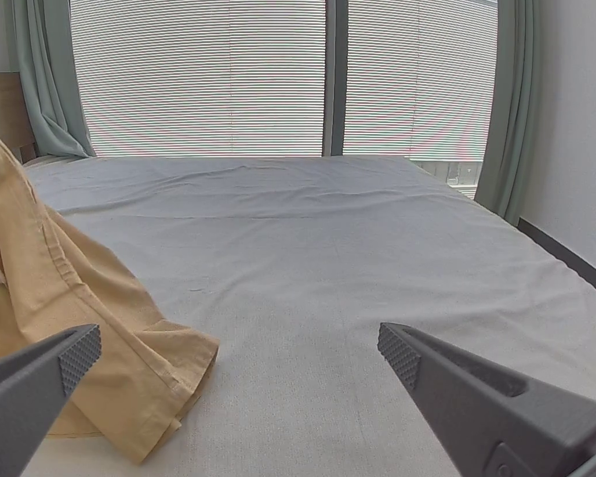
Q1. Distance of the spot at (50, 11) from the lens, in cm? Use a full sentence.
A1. The spot at (50, 11) has a depth from the camera of 82.3 centimetres.

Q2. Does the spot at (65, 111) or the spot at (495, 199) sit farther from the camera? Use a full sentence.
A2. Of the spot at (65, 111) and the spot at (495, 199), the one farther from the camera is the spot at (495, 199).

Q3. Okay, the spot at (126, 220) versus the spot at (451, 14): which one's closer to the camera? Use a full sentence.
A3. Depth-wise, of the spot at (126, 220) and the spot at (451, 14), the nearer is the spot at (126, 220).

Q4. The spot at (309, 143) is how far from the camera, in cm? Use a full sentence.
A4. In this image, the depth of the spot at (309, 143) is roughly 157.6 centimetres.

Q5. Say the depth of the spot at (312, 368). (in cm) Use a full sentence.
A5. The distance between the lens and the spot at (312, 368) is 41.4 centimetres.

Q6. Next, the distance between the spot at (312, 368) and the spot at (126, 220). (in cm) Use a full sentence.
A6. The direct distance between the spot at (312, 368) and the spot at (126, 220) works out to 61.6 centimetres.

